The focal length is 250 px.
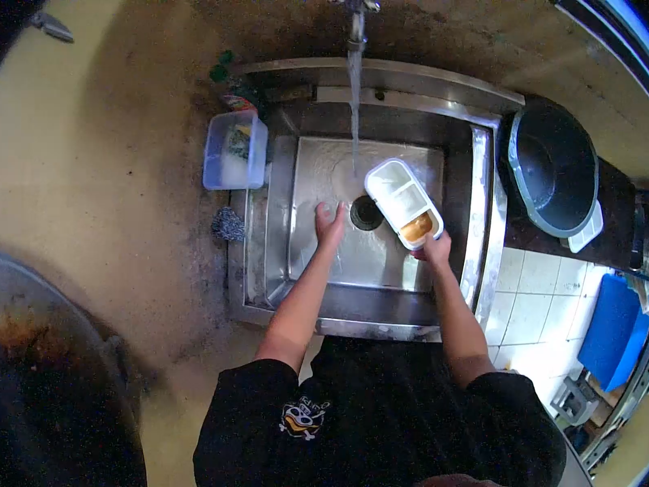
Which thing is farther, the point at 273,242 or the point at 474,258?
the point at 273,242

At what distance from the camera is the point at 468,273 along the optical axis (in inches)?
21.04

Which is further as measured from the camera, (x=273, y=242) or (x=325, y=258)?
(x=273, y=242)

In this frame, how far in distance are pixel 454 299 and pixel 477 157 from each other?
1.146 ft

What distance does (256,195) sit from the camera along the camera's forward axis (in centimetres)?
58.1

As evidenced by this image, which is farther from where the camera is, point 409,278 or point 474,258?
point 409,278

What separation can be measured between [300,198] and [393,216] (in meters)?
0.308

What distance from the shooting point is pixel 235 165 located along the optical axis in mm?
520

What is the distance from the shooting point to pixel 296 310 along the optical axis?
1.495ft

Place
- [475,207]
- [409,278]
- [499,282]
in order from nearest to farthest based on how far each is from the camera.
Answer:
[475,207]
[409,278]
[499,282]

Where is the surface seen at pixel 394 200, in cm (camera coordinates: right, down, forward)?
(18.6, -11.4, 63.9)

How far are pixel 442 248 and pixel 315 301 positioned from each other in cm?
32.4

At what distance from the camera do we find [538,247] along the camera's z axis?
56.7 centimetres

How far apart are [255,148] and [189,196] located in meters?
0.165

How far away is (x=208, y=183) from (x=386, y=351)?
0.559 m

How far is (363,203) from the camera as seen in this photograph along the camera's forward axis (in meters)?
0.783

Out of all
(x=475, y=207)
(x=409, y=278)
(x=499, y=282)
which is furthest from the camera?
(x=499, y=282)

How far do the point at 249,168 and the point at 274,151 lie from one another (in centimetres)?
32.5

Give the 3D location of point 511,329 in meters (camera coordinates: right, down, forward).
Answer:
(1.172, 0.535, 1.168)

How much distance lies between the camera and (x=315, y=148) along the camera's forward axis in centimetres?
75.8

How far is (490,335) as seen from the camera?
1.210 meters

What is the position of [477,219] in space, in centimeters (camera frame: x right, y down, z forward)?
(37.0, -6.1, 51.9)

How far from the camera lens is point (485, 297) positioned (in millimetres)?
511
